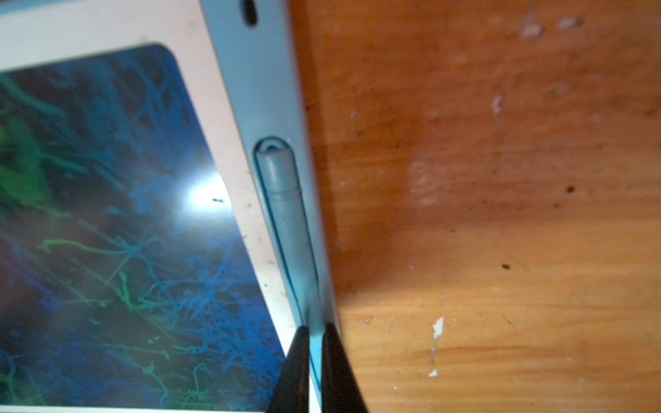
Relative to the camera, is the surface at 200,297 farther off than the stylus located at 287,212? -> yes
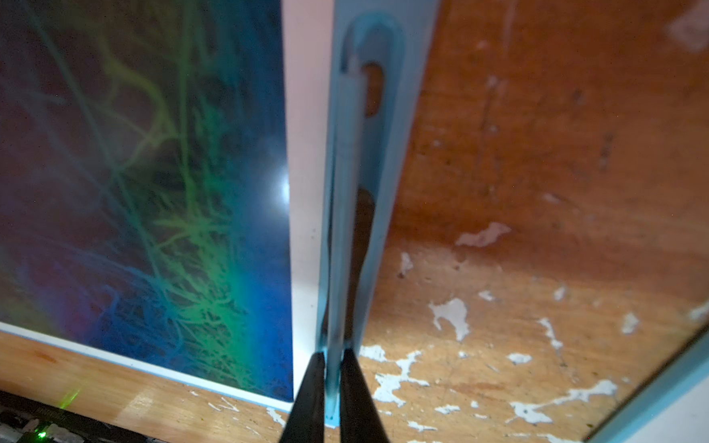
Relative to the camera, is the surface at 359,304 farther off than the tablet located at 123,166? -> yes
